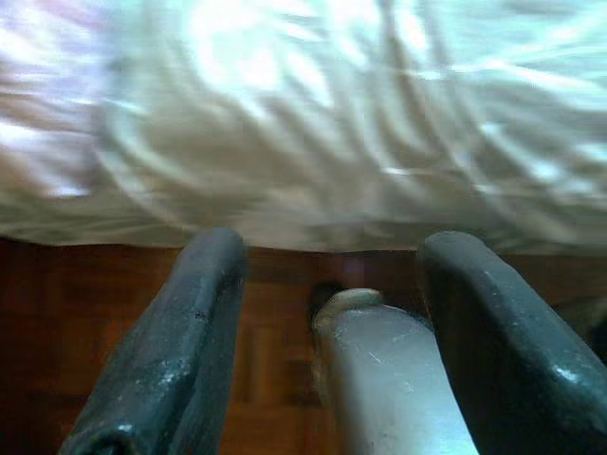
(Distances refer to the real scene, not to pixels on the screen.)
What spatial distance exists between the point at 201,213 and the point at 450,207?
0.584 feet

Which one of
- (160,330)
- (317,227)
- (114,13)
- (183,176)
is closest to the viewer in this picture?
(160,330)

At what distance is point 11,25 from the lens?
20.3cm

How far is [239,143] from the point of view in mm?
241

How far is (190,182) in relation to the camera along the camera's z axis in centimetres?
25.8

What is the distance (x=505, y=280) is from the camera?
0.234ft

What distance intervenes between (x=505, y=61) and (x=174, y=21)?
200 millimetres

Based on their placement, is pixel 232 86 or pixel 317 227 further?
pixel 317 227

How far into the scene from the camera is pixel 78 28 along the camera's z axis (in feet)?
0.688

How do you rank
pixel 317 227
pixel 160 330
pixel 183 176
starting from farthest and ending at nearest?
1. pixel 317 227
2. pixel 183 176
3. pixel 160 330

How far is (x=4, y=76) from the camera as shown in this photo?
211 millimetres

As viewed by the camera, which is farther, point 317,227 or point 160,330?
point 317,227

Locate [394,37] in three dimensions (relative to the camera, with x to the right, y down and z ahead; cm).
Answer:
(5.4, -11.3, 22.6)

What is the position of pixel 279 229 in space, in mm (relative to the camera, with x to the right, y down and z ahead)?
(-19, 3, 305)

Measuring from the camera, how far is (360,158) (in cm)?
24.1

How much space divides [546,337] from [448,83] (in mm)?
202

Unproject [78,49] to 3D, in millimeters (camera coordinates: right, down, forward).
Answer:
(-126, -99, 211)

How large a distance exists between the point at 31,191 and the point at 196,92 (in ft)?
0.445

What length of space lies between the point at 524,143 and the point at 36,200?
1.080 feet

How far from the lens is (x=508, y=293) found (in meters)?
0.068

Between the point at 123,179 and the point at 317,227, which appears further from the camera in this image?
the point at 317,227

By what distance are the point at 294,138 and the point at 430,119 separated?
3.30 inches

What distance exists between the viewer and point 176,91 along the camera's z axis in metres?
0.235
